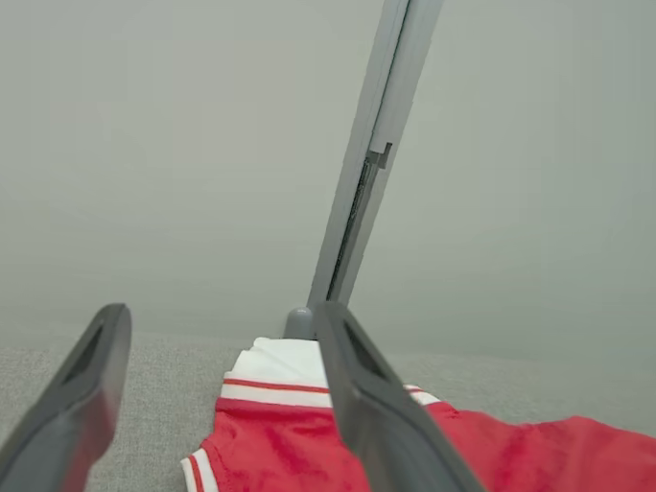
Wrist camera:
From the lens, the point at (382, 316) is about 799 millimetres away.
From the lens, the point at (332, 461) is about 259 millimetres away.
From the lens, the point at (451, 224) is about 763 millimetres away.
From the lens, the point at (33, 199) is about 571 millimetres away.
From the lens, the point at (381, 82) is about 655 millimetres away.
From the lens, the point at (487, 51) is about 675 millimetres away.
